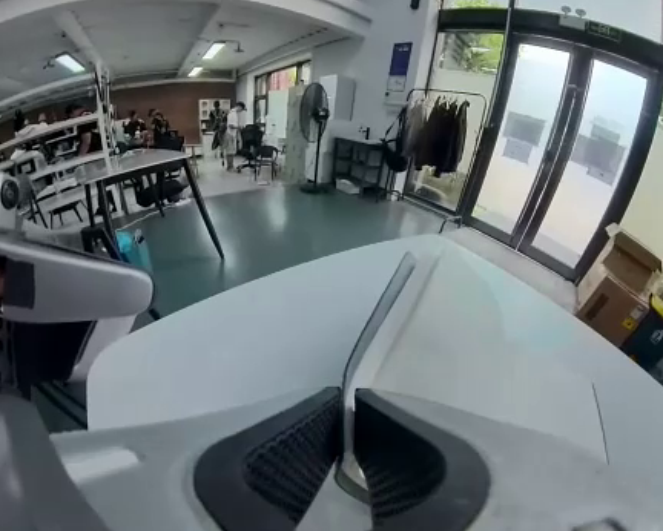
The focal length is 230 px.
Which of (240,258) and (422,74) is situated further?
(422,74)

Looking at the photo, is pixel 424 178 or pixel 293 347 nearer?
pixel 293 347

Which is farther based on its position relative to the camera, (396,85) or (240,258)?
(396,85)

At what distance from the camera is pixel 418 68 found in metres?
2.236

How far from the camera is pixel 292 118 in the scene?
3667 mm

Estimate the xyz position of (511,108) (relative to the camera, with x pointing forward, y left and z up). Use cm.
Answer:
(184.3, -192.6, 175.8)

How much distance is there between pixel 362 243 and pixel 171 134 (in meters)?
4.199

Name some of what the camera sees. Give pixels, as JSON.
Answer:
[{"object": "tall glass doors", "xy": [556, 151]}]

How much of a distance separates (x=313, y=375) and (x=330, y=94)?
385.7cm

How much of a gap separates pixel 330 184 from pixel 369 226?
1.477 metres

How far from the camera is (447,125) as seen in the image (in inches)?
80.24

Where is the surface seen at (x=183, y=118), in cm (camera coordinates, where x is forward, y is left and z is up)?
(477.3, 370.6, 362.6)

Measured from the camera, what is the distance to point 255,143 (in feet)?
14.957

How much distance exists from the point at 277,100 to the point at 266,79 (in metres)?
0.938

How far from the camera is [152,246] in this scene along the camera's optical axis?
1828mm

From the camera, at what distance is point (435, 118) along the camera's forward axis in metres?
2.116

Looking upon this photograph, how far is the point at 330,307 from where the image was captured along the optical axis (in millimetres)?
273

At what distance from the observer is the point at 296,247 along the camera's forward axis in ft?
6.448
